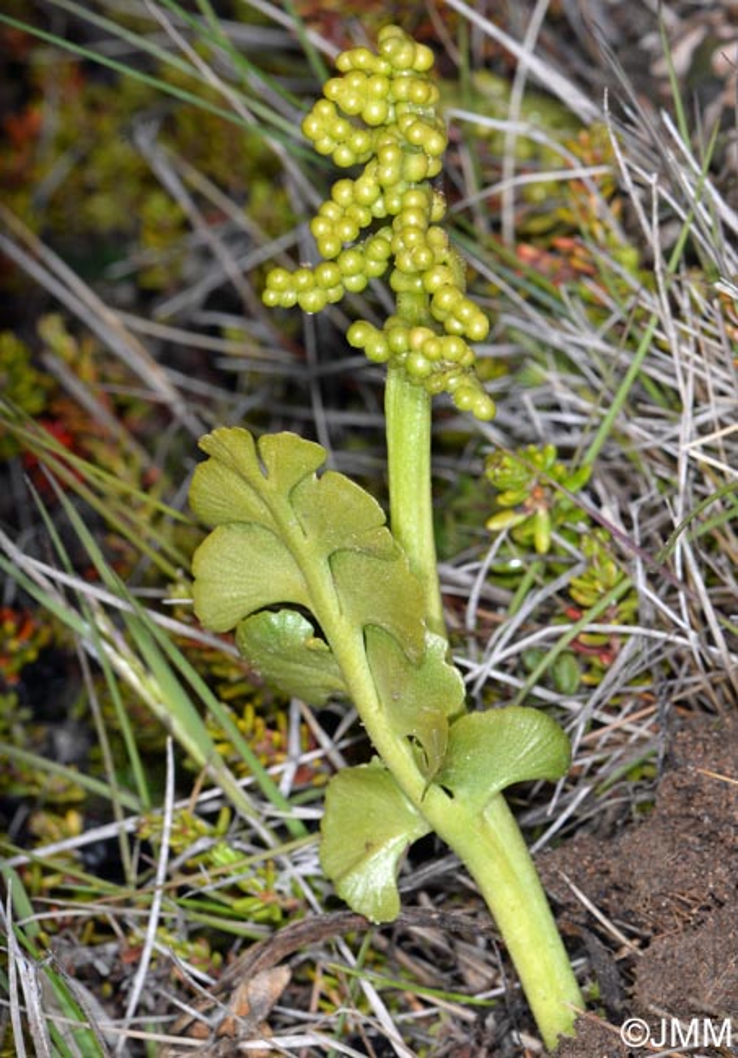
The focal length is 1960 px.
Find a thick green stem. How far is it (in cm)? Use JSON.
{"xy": [439, 809], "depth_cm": 11.8}
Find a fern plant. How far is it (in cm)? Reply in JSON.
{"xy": [362, 563], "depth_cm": 11.6}
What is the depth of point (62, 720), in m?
0.157
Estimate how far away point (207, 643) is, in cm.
14.5
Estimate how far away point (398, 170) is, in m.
0.114
